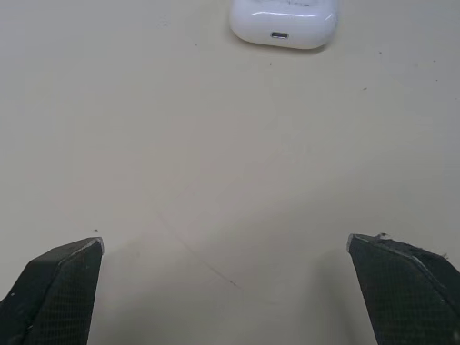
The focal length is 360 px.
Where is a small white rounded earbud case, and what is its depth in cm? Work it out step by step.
Pixel: (284, 23)
Endpoints: (230, 24), (336, 24)
Span in the image = 336 − 230 = 106 px
True span ≈ 4.6 cm
Distance = focal length × true span / span in the image = 360 × 4.6 / 106 = 15.6 cm
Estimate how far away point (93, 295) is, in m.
0.090
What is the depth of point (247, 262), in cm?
11.3
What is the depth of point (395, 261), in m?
0.078
